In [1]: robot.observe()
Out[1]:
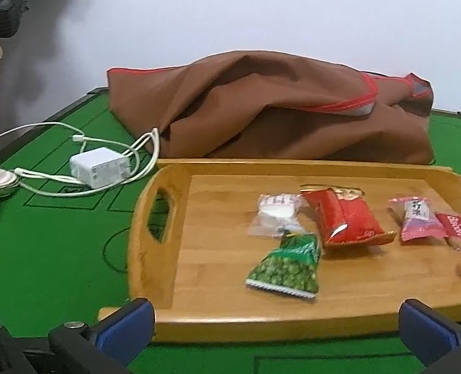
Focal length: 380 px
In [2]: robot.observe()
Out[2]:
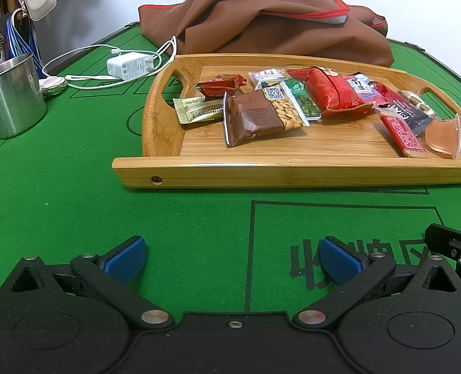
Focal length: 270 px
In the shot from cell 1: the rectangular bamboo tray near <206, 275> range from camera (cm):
28.5
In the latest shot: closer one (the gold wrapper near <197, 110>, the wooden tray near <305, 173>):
wooden tray
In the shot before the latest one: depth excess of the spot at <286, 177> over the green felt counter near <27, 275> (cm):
15.1
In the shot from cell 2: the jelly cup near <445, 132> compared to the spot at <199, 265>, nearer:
spot at <199, 265>
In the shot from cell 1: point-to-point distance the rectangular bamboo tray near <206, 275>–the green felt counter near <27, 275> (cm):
16.2
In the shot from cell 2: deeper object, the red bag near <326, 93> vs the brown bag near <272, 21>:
brown bag
